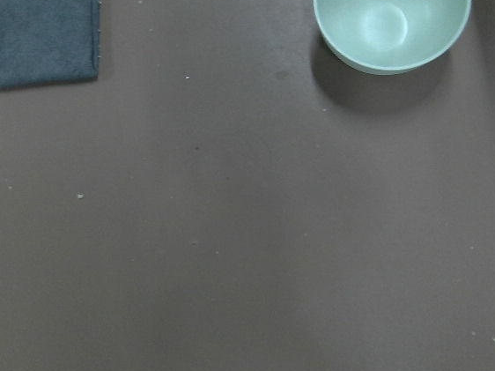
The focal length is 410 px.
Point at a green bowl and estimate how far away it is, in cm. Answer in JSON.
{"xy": [391, 14], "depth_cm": 40.1}
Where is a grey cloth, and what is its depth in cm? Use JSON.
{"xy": [40, 28], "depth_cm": 43.2}
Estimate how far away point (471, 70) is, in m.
0.396
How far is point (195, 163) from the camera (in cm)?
40.8
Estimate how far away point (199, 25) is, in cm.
42.7
